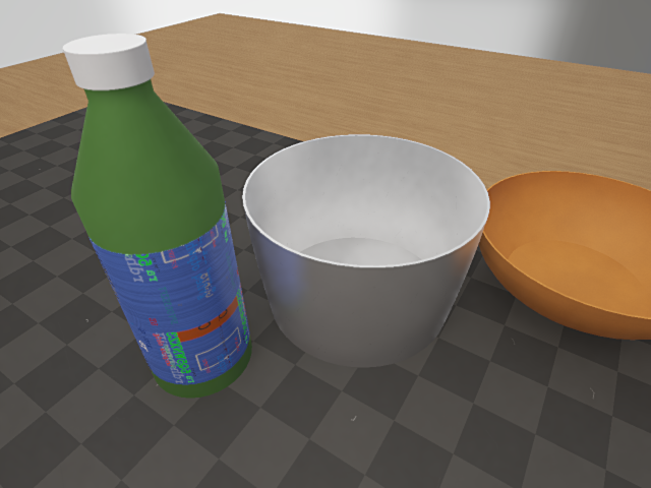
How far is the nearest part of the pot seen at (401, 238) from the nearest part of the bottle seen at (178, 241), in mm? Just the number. 13
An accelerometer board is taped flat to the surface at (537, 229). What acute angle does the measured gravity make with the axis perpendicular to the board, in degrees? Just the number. 38
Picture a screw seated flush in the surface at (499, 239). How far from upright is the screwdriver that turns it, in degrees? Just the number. 41
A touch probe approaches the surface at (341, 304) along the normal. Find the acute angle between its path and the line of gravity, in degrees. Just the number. 86
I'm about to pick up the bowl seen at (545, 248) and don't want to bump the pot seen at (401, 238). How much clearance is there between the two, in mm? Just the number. 11
